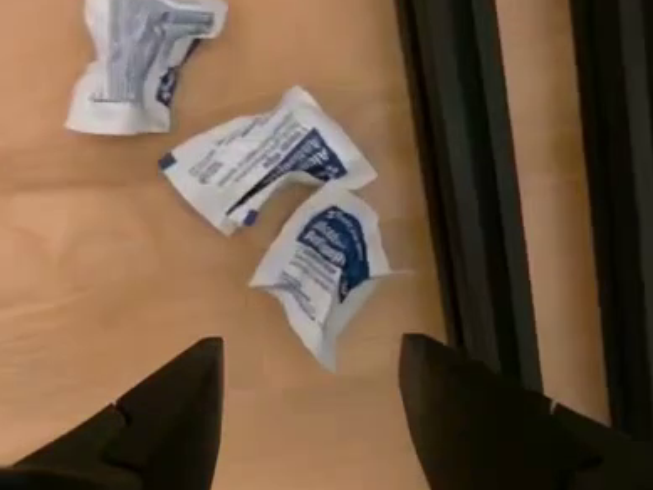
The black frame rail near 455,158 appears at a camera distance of 17.4 cm.
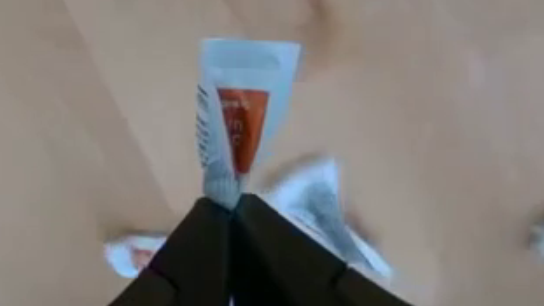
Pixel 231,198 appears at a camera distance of 10.1 cm.
